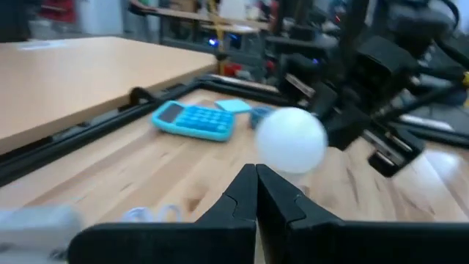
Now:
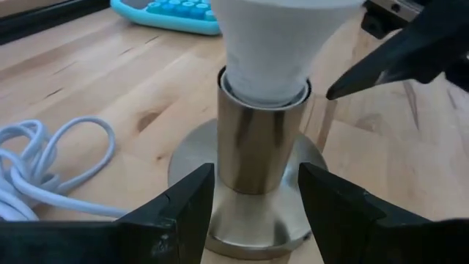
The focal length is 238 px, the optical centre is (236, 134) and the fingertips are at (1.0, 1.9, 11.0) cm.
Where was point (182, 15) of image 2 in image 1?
[201, 128]
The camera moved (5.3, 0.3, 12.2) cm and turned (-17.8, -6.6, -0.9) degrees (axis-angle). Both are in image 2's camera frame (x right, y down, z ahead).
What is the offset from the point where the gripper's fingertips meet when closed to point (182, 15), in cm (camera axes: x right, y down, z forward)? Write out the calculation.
Match in image 1: (201, 128)
Lens distortion: small
With the camera's turn undone = (201, 128) rotated by (17.8, 6.6, 0.9) degrees = (228, 51)
Parallax in x = 228 - 182 = 46 px
Pixels from centre = 228 - 236 = -8 px
Depth = (focal length * move right - pixels from centre * move ahead) / parallax = (238 * 5.3 - (-8) * 12.2) / 46 = (1261.4 - (-97.6)) / 46 = 1359 / 46 = 29.5 cm
Right of the camera = (x - centre x) * depth / focal length = (182 - 236) * 29.5 / 238 = -6.7 cm
Down from the camera = (y - centre y) * depth / focal length = (15 - 134) * 29.5 / 238 = -14.8 cm
From the fingertips = (right, down, depth) - fingertips = (-6.7, -14.8, 29.5) - (1.0, 1.9, 11.0) = (-7.7, -16.7, 18.5) cm
Is that point where the fingertips would close? no
